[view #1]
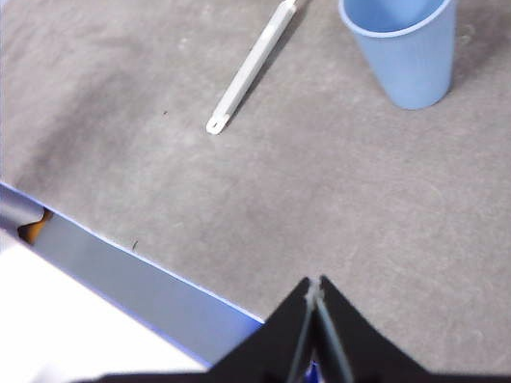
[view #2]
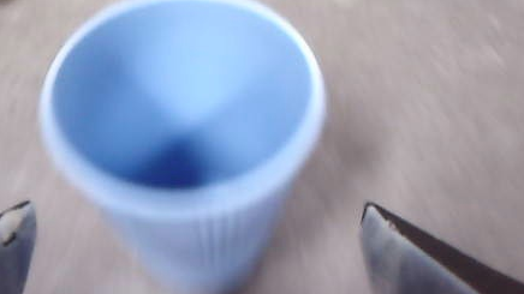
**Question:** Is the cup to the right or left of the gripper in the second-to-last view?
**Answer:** right

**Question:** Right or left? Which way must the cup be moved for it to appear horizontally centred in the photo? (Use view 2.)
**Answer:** right

